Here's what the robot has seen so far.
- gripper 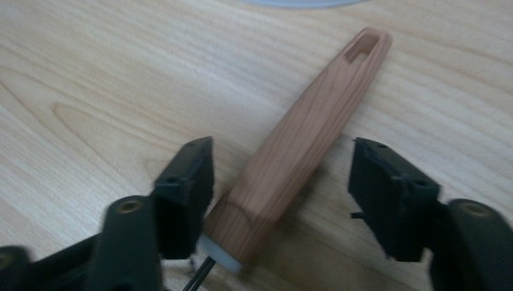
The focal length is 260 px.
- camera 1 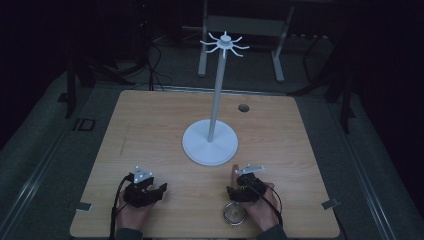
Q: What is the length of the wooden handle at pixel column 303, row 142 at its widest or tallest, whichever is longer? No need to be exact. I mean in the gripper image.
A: 117 millimetres
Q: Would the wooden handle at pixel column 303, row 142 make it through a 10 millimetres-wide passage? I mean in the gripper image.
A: No
